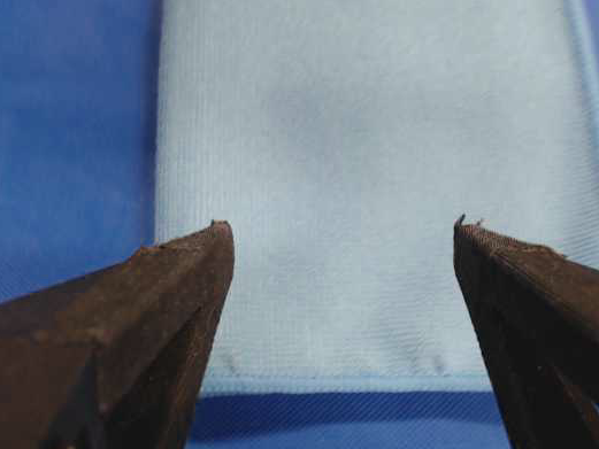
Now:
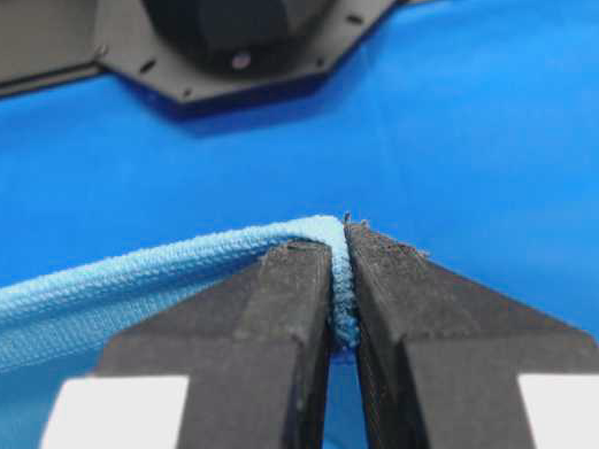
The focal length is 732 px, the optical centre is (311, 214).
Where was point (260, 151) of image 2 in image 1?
out of view
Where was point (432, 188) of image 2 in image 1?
out of view
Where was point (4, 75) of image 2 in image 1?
out of view
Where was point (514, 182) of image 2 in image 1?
out of view
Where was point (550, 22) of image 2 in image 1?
out of view
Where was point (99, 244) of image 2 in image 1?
out of view
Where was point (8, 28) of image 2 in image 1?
out of view
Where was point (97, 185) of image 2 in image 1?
out of view
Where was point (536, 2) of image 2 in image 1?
out of view
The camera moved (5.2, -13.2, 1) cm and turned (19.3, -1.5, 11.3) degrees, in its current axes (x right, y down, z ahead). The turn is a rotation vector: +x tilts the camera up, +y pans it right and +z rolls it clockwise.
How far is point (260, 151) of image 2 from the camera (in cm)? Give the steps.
Same point in image 1: out of view, so can't triangulate
Depth ≈ 39.4 cm
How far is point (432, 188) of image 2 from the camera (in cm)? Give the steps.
Same point in image 1: out of view, so can't triangulate
Depth ≈ 36.0 cm
